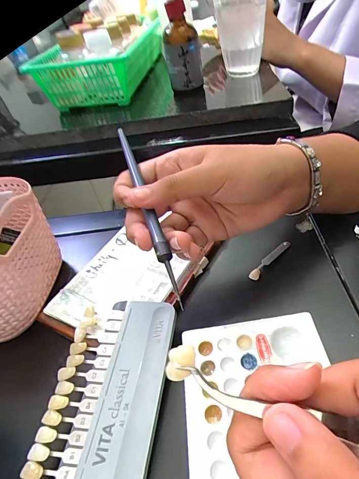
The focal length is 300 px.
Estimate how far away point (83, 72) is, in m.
0.419
